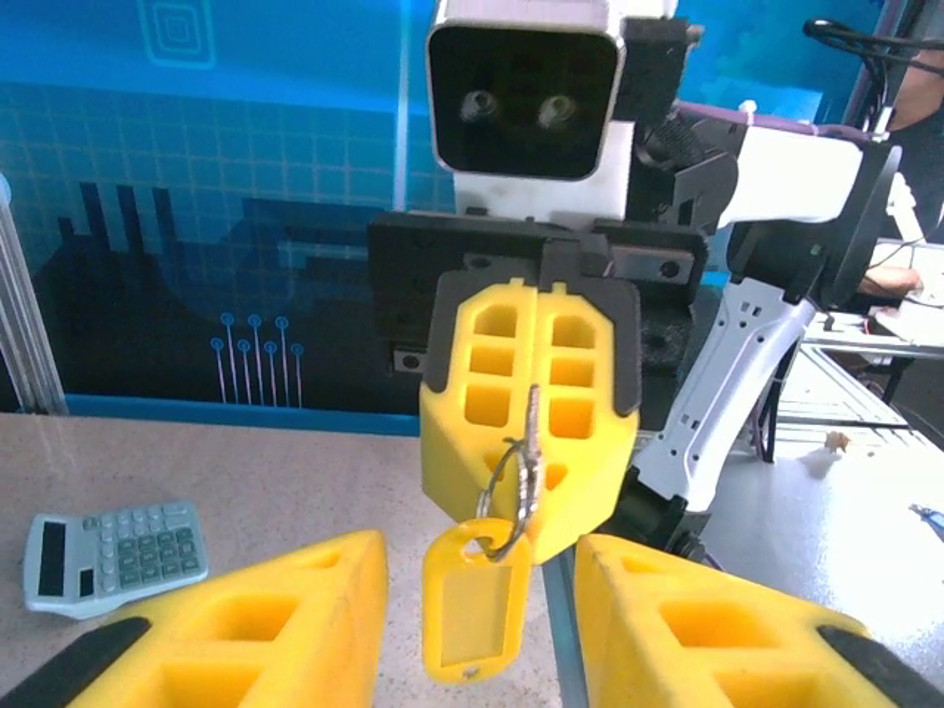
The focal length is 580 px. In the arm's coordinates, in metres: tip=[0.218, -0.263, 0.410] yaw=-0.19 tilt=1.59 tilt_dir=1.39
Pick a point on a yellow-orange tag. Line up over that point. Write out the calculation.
Yellow-orange tag: pixel (474, 593)
Where the gripper would land: below the image
Error right in the image ~ 0.000 m
Error up in the image ~ 0.010 m
Image right, in the arm's axes = (cos(yaw), sin(yaw)) = (cos(-0.19), sin(-0.19)) = (0.982, -0.189)
Image up, in the arm's axes = (-sin(yaw), cos(yaw)) = (0.189, 0.982)
Move = error right * image right + error up * image up = 0.000 * (0.982, -0.189) + 0.010 * (0.189, 0.982) = (0.002, 0.010) m
Target = tip + move = (0.218, -0.263) + (0.002, 0.010) = (0.220, -0.253) m
Distance to move = sqrt(0.002**2 + 0.010**2) = 0.010 m
Lined up to begin with (within 0.02 m)? 0.010 < 0.02, so yes
